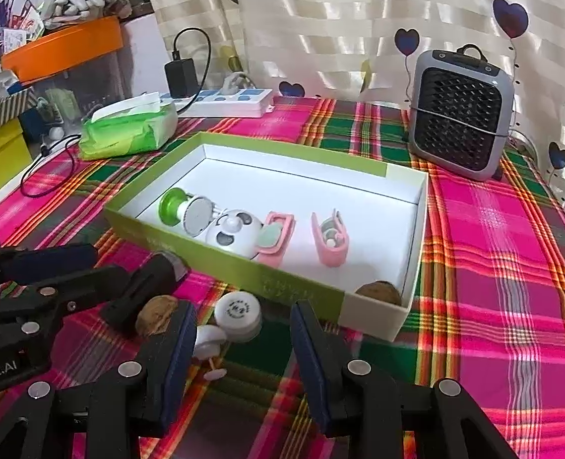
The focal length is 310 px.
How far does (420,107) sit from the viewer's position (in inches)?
12.00

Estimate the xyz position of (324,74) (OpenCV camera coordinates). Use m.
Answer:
(0.078, -0.260, 0.477)

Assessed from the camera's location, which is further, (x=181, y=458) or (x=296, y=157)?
(x=296, y=157)

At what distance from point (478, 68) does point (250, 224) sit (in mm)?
277

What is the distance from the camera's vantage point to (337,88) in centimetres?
49.1

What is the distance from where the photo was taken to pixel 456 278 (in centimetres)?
20.7

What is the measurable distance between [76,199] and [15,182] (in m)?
0.21

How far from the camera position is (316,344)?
92 millimetres

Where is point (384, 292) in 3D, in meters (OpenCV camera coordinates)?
(0.058, 0.035, 0.166)

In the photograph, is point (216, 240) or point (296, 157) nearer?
point (216, 240)

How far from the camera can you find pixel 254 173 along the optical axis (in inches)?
12.44

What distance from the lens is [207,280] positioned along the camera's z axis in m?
0.21

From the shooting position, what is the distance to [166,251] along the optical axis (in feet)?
0.73

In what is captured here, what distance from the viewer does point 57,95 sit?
437 millimetres

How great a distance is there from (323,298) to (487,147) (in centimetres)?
25.3

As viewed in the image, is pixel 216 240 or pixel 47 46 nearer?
pixel 216 240

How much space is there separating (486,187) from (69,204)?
0.48m

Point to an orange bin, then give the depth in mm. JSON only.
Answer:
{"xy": [66, 46], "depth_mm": 372}

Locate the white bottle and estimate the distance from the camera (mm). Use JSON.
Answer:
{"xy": [239, 312], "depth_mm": 173}
